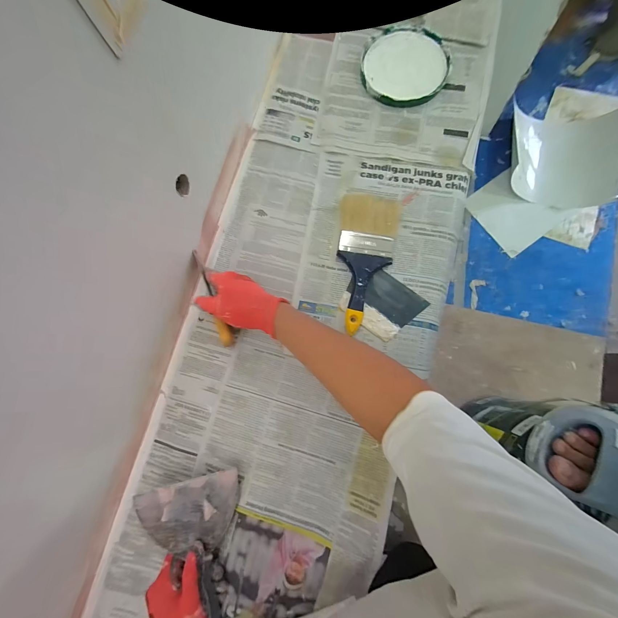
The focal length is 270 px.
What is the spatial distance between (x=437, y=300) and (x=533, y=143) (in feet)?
4.939

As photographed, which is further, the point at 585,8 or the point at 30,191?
the point at 585,8

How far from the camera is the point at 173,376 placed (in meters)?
0.480

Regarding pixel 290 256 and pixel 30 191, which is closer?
pixel 30 191

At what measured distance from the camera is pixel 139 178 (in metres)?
0.397

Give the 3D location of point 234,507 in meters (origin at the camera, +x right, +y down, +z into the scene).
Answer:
(-0.116, 0.309, 0.418)

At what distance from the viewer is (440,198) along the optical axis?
49.6cm

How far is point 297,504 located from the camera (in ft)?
1.392

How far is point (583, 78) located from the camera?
156.4 centimetres

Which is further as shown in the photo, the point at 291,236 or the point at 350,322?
the point at 291,236

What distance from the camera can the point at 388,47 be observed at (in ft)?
1.774

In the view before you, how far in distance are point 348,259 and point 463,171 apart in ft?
0.924

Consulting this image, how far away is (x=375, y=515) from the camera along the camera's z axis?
40.6 centimetres

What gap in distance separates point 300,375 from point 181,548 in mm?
306

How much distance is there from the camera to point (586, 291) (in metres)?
1.307

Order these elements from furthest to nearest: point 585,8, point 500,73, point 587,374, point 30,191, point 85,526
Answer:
point 585,8 > point 500,73 > point 587,374 > point 85,526 > point 30,191

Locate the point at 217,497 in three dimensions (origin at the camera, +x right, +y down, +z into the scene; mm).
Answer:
(-140, 290, 412)

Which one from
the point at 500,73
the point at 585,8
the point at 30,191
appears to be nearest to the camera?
the point at 30,191

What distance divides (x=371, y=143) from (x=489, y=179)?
1.280 m

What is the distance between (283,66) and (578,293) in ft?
5.330

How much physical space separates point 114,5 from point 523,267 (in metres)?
1.692

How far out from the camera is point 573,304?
1322 millimetres

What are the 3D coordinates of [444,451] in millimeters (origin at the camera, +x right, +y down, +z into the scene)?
(112, 118, 222)
